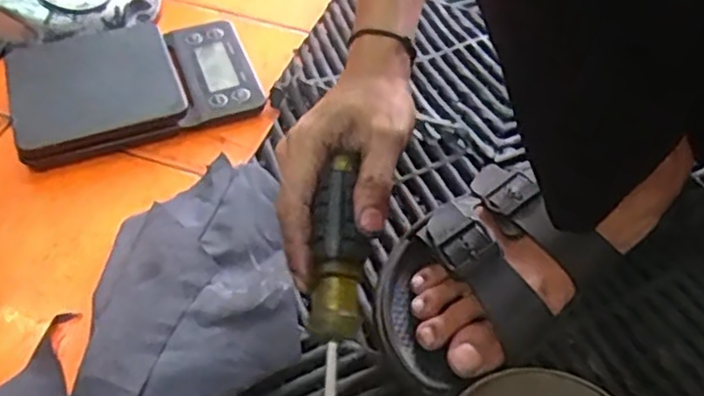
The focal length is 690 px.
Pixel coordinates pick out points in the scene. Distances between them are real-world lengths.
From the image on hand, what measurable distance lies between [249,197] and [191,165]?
83 mm

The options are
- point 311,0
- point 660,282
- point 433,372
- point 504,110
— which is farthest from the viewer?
point 311,0

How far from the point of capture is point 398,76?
0.441 m

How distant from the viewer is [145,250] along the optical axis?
466mm

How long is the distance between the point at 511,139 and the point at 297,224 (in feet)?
0.824

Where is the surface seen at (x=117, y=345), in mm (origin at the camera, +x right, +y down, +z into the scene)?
(-128, 80, 402)

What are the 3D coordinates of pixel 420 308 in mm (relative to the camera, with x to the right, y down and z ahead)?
(45, 69, 451)

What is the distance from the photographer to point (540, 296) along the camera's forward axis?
16.89 inches

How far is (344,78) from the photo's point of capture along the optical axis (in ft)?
1.434

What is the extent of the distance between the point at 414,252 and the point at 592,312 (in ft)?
0.435

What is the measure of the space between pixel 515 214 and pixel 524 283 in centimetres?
4.8

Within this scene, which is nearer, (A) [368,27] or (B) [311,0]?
(A) [368,27]

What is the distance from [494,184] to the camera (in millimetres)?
488

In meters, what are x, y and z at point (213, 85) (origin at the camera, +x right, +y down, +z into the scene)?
(-0.116, -0.097, 0.594)

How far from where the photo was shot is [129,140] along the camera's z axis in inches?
21.80

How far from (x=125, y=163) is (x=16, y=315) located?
0.141m

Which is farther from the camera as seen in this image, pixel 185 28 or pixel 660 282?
pixel 185 28

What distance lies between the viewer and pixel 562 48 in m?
0.589

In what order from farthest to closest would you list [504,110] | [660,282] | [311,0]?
[311,0] → [504,110] → [660,282]

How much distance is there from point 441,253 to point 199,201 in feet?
0.589

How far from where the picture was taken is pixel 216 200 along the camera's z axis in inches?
19.88

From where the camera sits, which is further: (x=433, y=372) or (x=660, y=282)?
(x=660, y=282)

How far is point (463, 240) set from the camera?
17.92 inches
